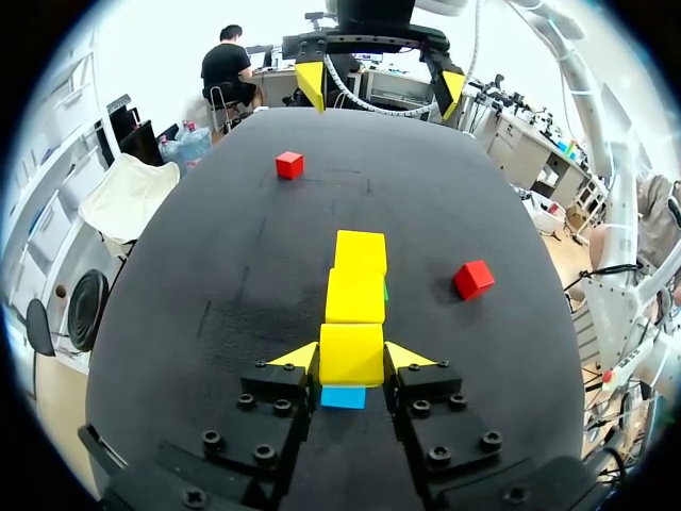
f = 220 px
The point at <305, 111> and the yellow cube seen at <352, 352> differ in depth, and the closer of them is the yellow cube seen at <352, 352>.
